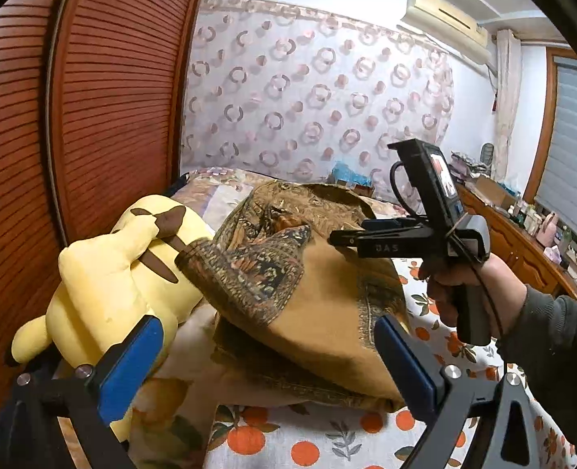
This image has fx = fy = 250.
Question: Where in the image can you see an orange-print sheet?
Answer: [307, 452]

Question: Where in the image do you see the mustard-brown garment, and how far from the camera (in metres)?
Answer: [315, 301], 0.183 m

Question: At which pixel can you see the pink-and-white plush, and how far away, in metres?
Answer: Not in frame.

Question: How far is point [238, 332] from where the picture was taken (metres)? Number only.
Answer: 0.161

Question: What's the distance between point [174, 150] and point [102, 317] (metres)? Number only.
Answer: 0.986

